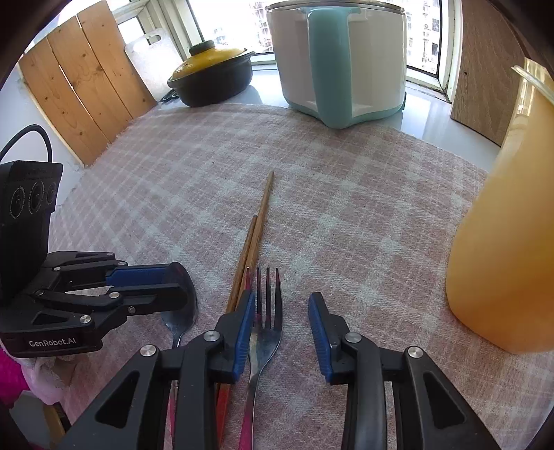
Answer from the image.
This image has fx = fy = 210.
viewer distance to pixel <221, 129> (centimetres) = 24.9
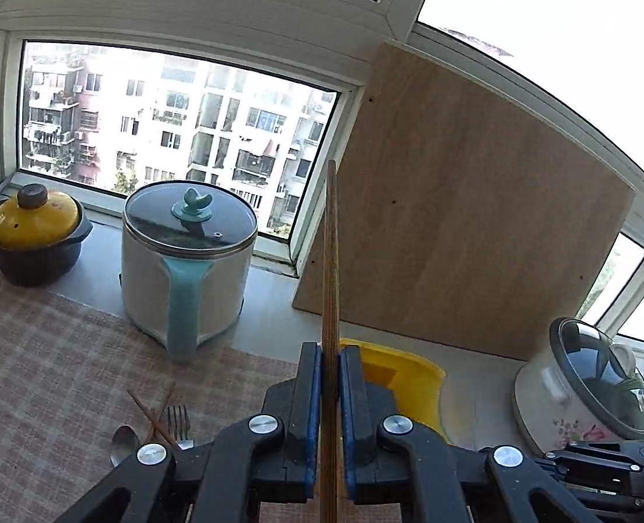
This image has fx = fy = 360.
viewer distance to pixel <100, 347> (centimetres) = 37.0
